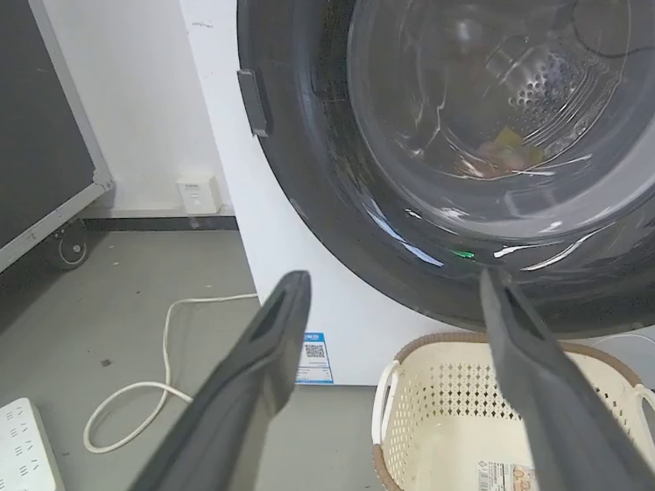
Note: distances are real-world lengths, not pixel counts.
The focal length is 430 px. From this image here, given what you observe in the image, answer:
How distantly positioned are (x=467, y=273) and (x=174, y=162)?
957 millimetres

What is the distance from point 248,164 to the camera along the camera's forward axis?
0.498 metres

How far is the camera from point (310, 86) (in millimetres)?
426

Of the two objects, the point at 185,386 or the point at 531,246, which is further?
the point at 185,386

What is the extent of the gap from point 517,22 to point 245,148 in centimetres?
30.9

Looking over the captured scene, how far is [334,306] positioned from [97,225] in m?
1.047

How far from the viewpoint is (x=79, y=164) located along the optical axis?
1.162 meters

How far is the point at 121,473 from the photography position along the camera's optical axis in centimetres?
65.9

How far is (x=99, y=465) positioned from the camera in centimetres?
68.1

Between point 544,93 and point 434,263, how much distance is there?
0.708 feet

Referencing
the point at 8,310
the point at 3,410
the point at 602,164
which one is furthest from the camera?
the point at 8,310

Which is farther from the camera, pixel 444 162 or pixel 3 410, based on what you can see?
pixel 3 410

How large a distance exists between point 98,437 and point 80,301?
0.444 metres

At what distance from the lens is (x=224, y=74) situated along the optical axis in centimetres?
45.2

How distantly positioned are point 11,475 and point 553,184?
2.732 ft

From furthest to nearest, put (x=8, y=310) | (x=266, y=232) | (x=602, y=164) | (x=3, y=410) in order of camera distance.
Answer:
1. (x=8, y=310)
2. (x=3, y=410)
3. (x=266, y=232)
4. (x=602, y=164)

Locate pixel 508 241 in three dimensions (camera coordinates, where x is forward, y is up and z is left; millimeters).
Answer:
(446, 4, -198)

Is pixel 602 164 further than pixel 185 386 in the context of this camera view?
No

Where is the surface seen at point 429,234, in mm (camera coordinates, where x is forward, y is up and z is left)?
(471, 13, -115)

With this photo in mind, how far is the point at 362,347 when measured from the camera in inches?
24.46

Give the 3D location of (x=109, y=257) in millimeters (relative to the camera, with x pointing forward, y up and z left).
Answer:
(1242, -34, 572)

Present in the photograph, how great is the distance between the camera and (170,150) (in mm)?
1186

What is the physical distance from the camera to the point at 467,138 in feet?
1.520
